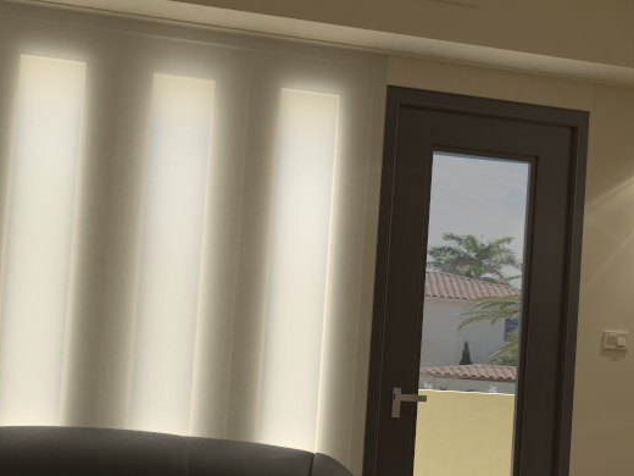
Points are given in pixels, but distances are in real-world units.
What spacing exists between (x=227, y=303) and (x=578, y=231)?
1.71 metres

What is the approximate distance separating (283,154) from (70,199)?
0.93 meters

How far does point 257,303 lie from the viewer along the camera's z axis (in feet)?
14.9

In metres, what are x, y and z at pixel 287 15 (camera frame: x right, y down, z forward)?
(-0.12, -0.89, 4.39)

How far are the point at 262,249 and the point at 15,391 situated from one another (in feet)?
3.89

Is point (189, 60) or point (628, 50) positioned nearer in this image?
point (189, 60)

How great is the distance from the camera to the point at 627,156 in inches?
206

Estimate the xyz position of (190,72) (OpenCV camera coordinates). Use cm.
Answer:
(-53, -69, 453)

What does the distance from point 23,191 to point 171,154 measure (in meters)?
0.63

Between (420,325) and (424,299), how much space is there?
0.12m

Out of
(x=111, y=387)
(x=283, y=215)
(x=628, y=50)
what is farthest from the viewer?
(x=628, y=50)

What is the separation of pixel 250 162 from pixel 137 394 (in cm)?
108

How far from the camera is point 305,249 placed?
464 cm

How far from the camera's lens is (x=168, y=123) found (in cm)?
448

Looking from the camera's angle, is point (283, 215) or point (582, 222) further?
point (582, 222)

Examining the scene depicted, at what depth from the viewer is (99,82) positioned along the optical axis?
4397 millimetres

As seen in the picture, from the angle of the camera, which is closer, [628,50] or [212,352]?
[212,352]

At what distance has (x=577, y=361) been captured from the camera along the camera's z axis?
507 centimetres

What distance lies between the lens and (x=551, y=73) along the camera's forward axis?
16.6 feet

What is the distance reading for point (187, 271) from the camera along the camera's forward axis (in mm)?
4461

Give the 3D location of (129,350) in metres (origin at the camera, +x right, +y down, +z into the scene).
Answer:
(-0.76, 0.46, 4.35)

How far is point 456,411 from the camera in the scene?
4.91 metres

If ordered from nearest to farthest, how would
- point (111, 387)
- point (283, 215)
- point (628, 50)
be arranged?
point (111, 387)
point (283, 215)
point (628, 50)
